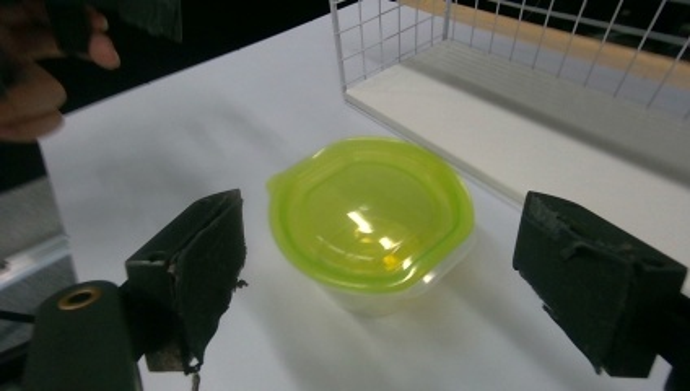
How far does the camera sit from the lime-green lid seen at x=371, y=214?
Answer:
7.6 inches
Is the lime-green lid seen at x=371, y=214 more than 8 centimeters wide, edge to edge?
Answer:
yes
